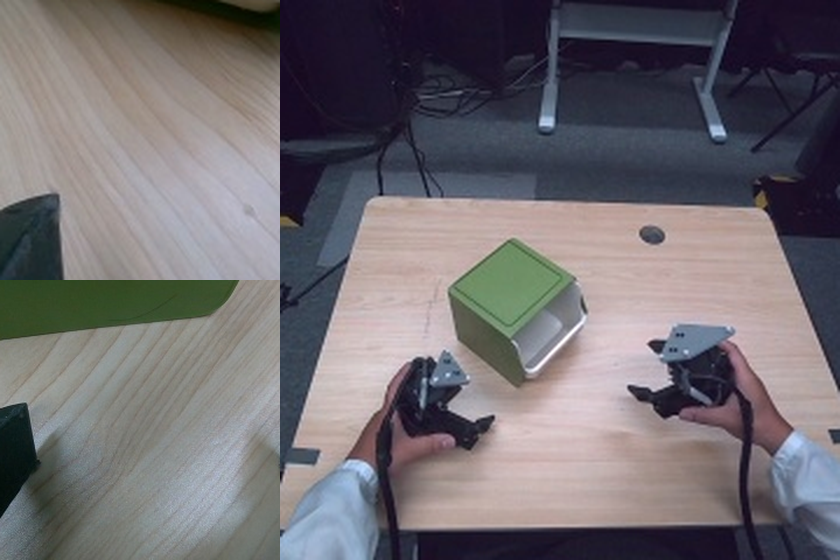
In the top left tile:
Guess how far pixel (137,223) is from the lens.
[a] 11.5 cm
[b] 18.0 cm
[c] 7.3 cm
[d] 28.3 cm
[b] 18.0 cm
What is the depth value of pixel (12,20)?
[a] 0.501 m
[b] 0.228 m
[b] 0.228 m
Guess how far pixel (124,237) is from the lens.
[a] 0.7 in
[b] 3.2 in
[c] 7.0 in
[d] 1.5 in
[c] 7.0 in
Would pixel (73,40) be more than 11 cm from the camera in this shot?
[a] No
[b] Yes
[b] Yes
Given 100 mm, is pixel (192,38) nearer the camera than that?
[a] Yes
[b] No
[b] No
